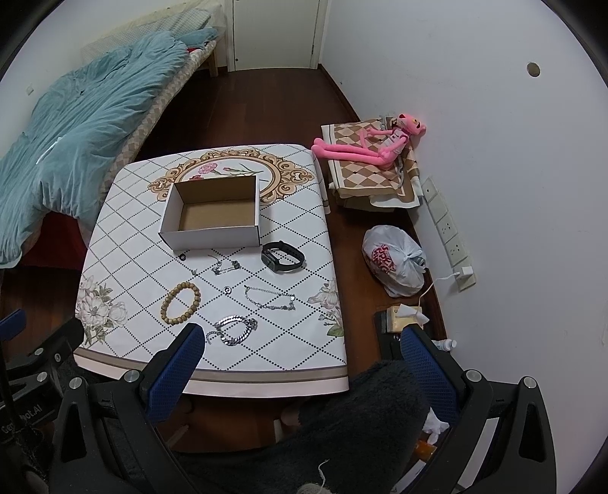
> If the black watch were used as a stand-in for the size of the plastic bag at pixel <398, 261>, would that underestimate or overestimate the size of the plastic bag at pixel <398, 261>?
underestimate
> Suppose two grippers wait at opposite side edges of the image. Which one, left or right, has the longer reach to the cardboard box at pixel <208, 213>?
right
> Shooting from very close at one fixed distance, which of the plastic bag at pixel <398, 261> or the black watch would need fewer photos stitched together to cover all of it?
the black watch
